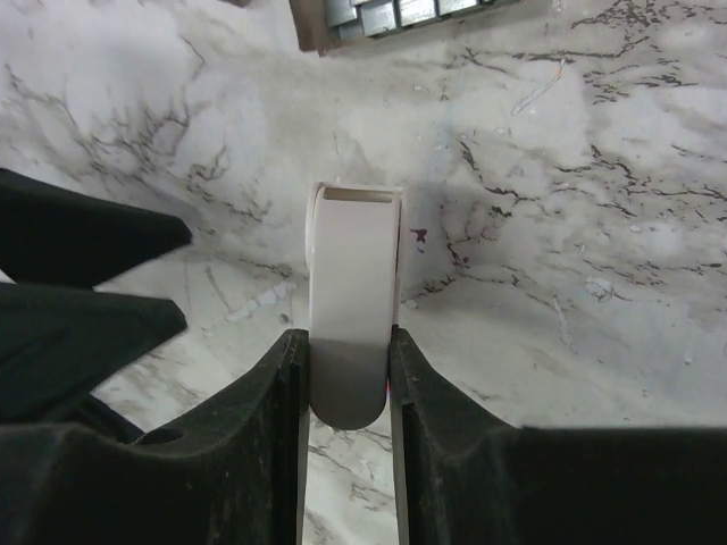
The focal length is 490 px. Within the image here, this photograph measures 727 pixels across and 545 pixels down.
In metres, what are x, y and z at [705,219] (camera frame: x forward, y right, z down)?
(0.132, 0.093, -0.014)

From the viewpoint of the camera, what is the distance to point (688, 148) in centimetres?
12.9

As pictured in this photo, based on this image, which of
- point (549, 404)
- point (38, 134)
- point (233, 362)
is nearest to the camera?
point (549, 404)

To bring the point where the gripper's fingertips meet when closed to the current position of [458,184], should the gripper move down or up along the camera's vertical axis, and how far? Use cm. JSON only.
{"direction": "up", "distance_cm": 4.9}

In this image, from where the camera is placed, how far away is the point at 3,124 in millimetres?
304

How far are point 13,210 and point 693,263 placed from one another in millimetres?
240

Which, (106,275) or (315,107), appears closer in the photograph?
(315,107)

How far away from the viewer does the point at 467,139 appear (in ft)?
0.52

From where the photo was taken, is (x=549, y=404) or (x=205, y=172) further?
(x=205, y=172)

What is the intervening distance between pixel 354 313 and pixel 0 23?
0.937ft

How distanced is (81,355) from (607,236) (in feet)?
0.56

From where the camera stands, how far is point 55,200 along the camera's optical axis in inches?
7.75

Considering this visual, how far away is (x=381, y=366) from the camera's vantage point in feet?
0.44

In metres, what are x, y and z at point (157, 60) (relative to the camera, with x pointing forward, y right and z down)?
(0.219, -0.092, -0.094)

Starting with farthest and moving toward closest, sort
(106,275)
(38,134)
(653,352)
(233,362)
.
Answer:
(38,134)
(233,362)
(106,275)
(653,352)

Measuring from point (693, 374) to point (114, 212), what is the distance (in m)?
0.22

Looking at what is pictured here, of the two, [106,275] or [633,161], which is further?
[106,275]

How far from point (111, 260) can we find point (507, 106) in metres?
0.17

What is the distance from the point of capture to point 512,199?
158 mm

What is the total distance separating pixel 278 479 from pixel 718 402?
5.31 inches

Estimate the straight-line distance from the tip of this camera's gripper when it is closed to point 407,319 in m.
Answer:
0.05

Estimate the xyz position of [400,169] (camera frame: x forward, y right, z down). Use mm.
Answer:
(175, 13, -36)

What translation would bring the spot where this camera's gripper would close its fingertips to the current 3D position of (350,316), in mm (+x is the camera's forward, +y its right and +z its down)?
(-19, 1, -8)

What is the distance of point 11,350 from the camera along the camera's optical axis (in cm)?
15.1

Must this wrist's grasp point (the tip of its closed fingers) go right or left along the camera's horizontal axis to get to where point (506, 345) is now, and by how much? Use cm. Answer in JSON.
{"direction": "right", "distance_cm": 5.5}

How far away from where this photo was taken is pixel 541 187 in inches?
5.99

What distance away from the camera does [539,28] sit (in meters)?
0.14
